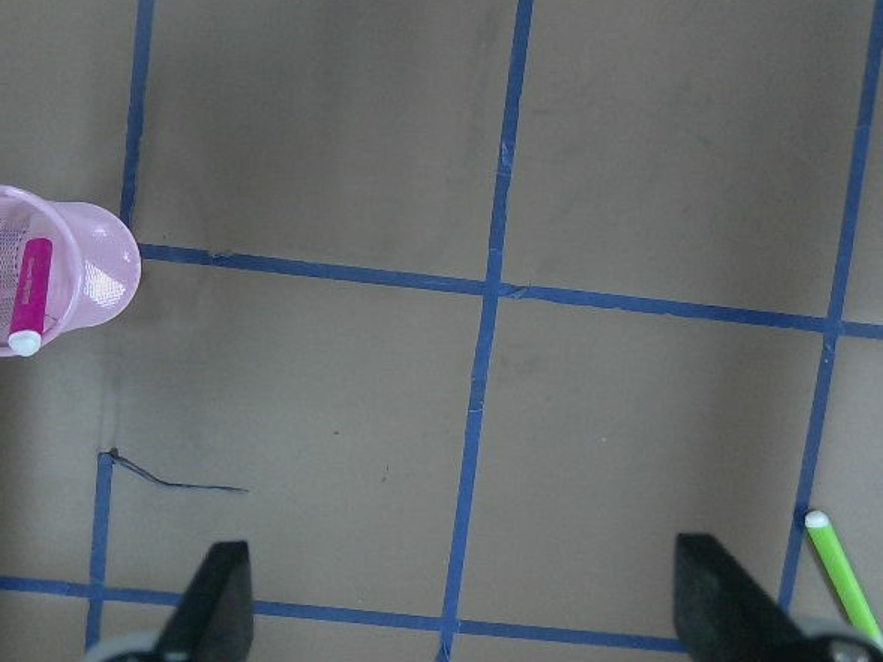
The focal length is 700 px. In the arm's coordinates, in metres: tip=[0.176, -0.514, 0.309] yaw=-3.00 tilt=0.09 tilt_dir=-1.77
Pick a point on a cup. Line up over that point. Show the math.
Cup: at (92, 265)
Going straight down, the gripper lands at: (412, 375)
Error right in the image ≈ -0.177 m
Error up in the image ≈ 0.077 m
Image right, in the arm's axes = (cos(yaw), sin(yaw)) = (cos(-3.00), sin(-3.00)) = (-0.990, -0.141)
Image up, in the arm's axes = (-sin(yaw), cos(yaw)) = (0.141, -0.990)
Move = error right × image right + error up × image up = -0.177 × (-0.990, -0.141) + 0.077 × (0.141, -0.990) = (0.186, -0.051) m
Goal = tip + move = (0.176, -0.514) + (0.186, -0.051) = (0.362, -0.565) m
Length of the move = √(0.186² + (-0.051)²) = 0.193 m
Lined up before moving (within 0.02 m)? 0.193 ≥ 0.02, so no
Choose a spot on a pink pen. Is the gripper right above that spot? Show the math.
Pink pen: at (27, 294)
Going straight down, the gripper lands at: (412, 375)
Error right in the image ≈ -0.210 m
Error up in the image ≈ 0.062 m
Image right, in the arm's axes = (cos(yaw), sin(yaw)) = (cos(-3.00), sin(-3.00)) = (-0.990, -0.141)
Image up, in the arm's axes = (-sin(yaw), cos(yaw)) = (0.141, -0.990)
Move = error right × image right + error up × image up = -0.210 × (-0.990, -0.141) + 0.062 × (0.141, -0.990) = (0.217, -0.032) m
Goal = tip + move = (0.176, -0.514) + (0.217, -0.032) = (0.393, -0.546) m
Length of the move = √(0.217² + (-0.032)²) = 0.219 m
Lined up (within 0.02 m)? 0.219 ≥ 0.02, so no
